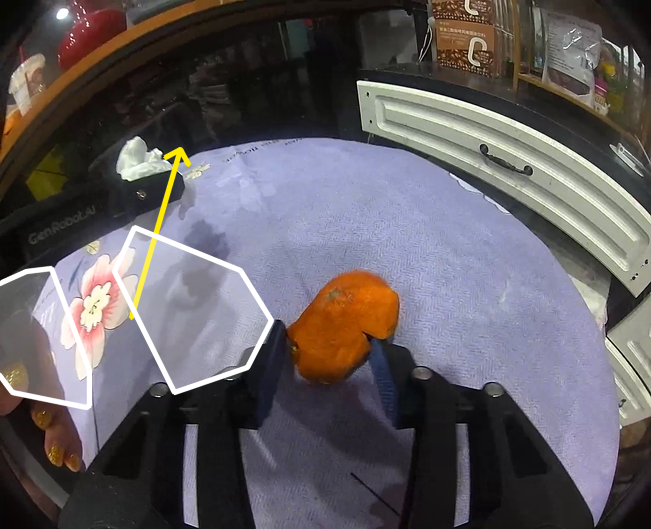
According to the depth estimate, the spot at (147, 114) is 101.0 centimetres from the camera.
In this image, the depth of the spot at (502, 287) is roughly 12.6 centimetres.
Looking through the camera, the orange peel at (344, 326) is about 10.9 centimetres away.
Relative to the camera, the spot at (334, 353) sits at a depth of 10.4 centimetres.
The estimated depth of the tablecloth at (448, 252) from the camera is 14.8 centimetres.
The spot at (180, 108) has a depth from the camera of 112.8 centimetres.
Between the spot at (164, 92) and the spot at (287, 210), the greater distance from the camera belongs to the spot at (164, 92).
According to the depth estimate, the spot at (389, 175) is 20.5 centimetres from the camera.
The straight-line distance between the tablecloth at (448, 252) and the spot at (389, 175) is 9.3 centimetres.
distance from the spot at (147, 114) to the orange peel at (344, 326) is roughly 168.2 centimetres
